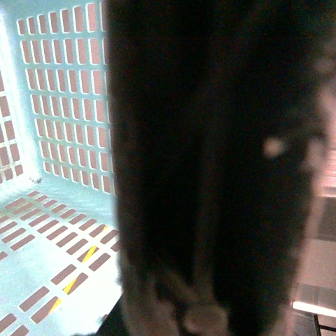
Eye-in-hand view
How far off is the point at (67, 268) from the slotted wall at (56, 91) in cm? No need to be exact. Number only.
18
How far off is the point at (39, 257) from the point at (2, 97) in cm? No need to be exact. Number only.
17
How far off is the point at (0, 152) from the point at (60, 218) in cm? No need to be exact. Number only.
10
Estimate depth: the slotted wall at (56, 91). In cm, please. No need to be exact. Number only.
28
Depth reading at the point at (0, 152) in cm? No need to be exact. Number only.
30
